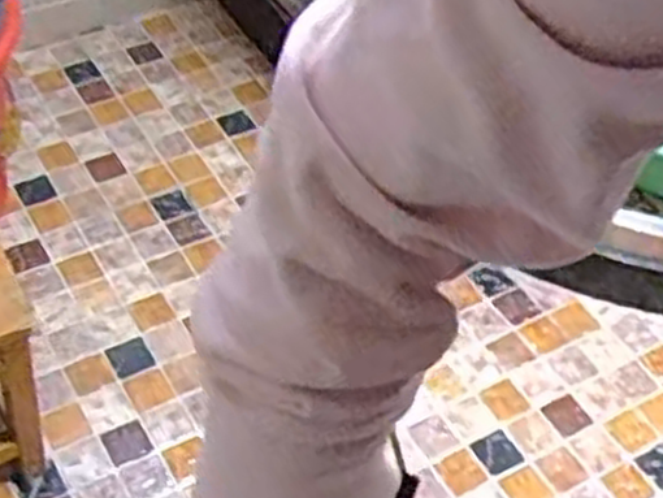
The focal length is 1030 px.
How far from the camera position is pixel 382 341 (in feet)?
1.171

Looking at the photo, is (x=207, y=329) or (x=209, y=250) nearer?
(x=207, y=329)

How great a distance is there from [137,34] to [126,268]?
53.0 centimetres

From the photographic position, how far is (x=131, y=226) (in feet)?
4.603

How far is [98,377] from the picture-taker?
48.16 inches

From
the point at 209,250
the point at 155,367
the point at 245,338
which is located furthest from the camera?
the point at 209,250

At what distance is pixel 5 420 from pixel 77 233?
12.50 inches

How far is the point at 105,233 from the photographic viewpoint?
1.389 m

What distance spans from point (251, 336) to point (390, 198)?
0.077m

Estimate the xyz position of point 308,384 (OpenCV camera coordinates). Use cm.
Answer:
(-0.8, 4.7, 35.7)

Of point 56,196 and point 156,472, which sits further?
point 56,196

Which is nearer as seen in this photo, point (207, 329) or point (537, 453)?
point (207, 329)

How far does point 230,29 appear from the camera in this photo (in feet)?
5.811

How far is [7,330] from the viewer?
90.0cm

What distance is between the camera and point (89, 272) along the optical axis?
1.334 metres

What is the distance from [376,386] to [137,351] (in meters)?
0.927

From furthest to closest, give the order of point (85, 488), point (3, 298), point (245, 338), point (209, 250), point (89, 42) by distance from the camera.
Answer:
point (89, 42)
point (209, 250)
point (85, 488)
point (3, 298)
point (245, 338)

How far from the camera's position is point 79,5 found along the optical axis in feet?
5.402

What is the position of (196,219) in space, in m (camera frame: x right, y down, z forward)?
(-0.186, -0.041, 1.419)

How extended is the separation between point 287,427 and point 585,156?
14.6cm

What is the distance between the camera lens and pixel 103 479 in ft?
3.712

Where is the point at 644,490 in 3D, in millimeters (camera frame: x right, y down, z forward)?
(344, 267, 1170)

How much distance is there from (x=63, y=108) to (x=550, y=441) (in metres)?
0.876
